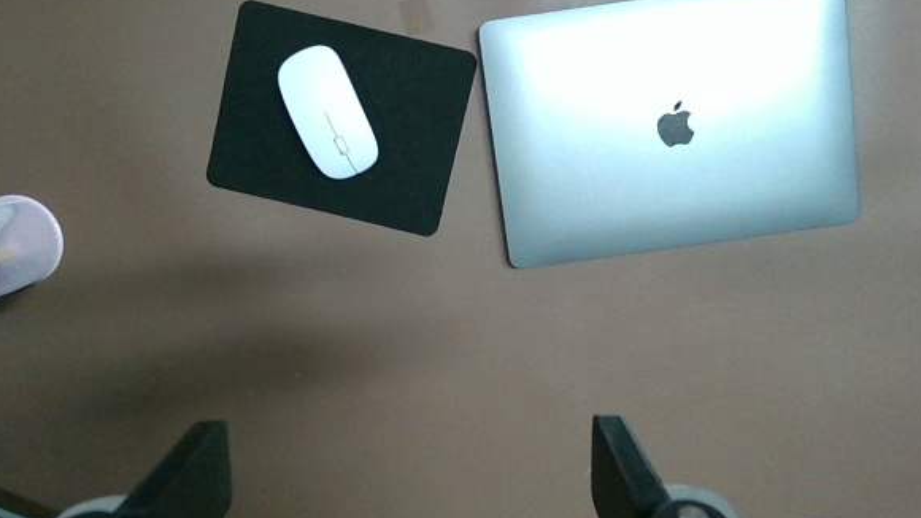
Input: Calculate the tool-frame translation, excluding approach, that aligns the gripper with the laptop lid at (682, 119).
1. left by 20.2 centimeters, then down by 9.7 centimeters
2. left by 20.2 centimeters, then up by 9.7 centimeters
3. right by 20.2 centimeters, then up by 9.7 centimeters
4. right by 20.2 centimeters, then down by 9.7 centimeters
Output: 3
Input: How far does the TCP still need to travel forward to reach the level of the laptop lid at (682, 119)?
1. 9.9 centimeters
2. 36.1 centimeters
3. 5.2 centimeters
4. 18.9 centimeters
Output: 2
